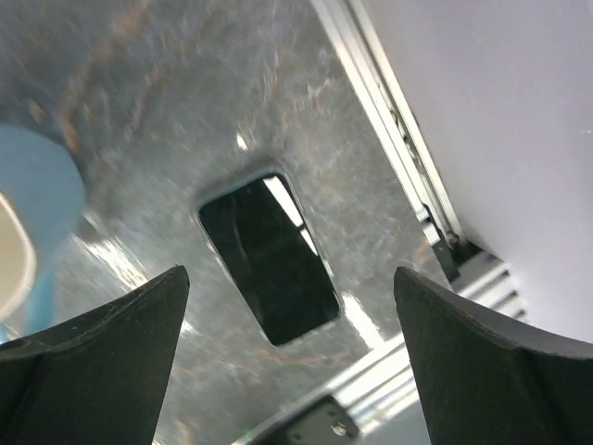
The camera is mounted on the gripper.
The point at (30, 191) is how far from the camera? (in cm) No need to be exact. 15 centimetres
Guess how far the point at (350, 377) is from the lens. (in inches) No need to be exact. 14 inches
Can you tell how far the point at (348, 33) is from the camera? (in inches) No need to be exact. 11 inches
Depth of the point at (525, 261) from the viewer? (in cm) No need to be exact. 31 centimetres
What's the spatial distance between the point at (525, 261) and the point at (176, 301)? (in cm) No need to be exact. 30 centimetres
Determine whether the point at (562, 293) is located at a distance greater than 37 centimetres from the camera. No
